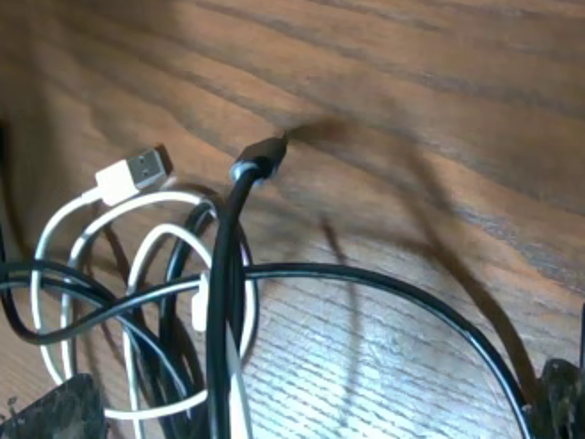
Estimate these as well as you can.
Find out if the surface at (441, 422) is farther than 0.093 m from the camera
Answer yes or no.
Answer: Yes
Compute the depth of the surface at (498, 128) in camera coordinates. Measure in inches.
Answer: 6.7 in
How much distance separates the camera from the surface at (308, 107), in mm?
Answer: 200 mm
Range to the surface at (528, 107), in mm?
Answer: 167 mm
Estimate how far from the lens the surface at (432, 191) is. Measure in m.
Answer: 0.180 m
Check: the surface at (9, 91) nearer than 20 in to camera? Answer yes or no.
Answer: Yes
